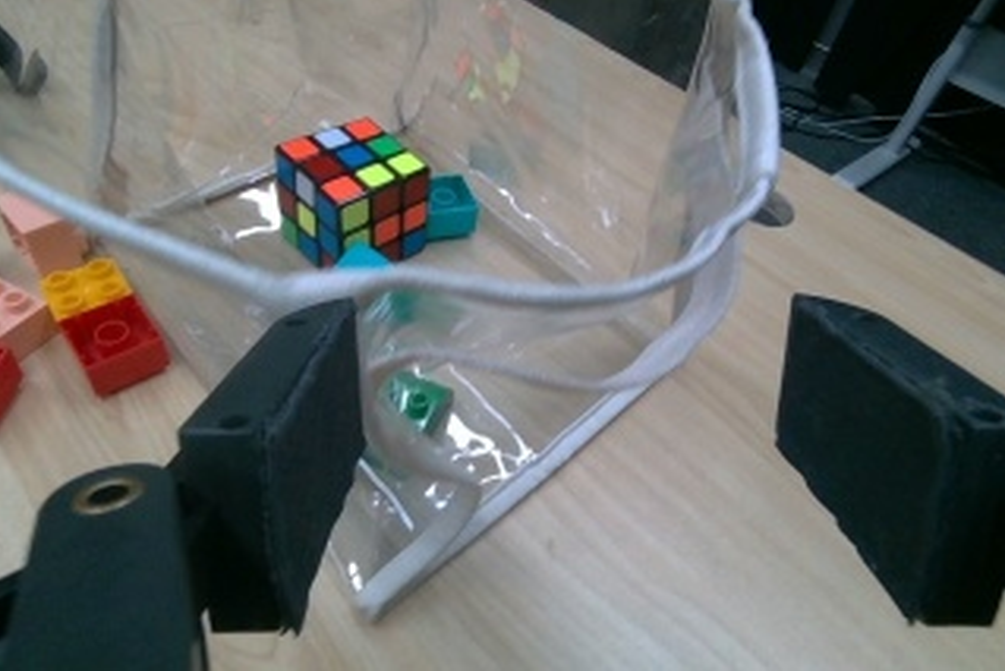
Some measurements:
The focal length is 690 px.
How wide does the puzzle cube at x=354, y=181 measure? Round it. About 7 cm.
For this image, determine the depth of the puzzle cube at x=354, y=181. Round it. About 33 cm.
